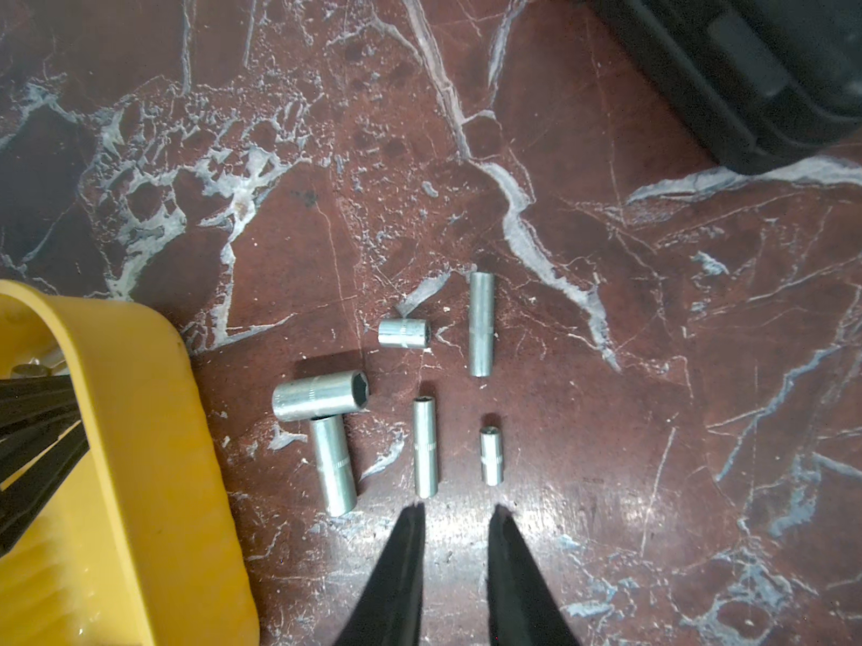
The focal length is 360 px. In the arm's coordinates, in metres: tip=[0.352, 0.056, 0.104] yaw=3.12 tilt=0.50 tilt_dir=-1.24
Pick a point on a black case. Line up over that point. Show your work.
Black case: at (784, 73)
Going straight down, the gripper lands at: (487, 427)
Gap right in the image ≈ 0.092 m
Gap up in the image ≈ 0.118 m
Image right, in the arm's axes = (cos(yaw), sin(yaw)) = (cos(3.12), sin(3.12)) = (-1.000, 0.022)
Image up, in the arm's axes = (-sin(yaw), cos(yaw)) = (-0.022, -1.000)
Move = gap right · image right + gap up · image up = 0.092 · (-1.000, 0.022) + 0.118 · (-0.022, -1.000) = (-0.095, -0.116) m
Target = tip + move = (0.352, 0.056) + (-0.095, -0.116) = (0.257, -0.060) m
Length of the move = √((-0.095)² + (-0.116)²) = 0.150 m
Lined up before the move (within 0.02 m)? 0.150 ≥ 0.02, so no
